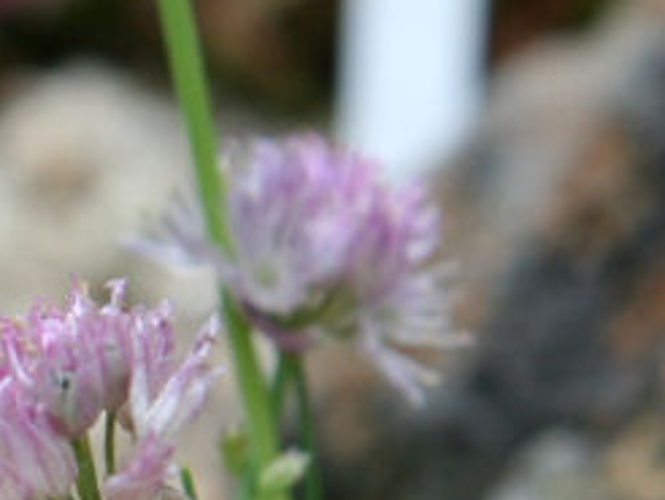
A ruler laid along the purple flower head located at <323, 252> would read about 0.031 m.
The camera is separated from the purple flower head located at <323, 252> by 0.268 m.
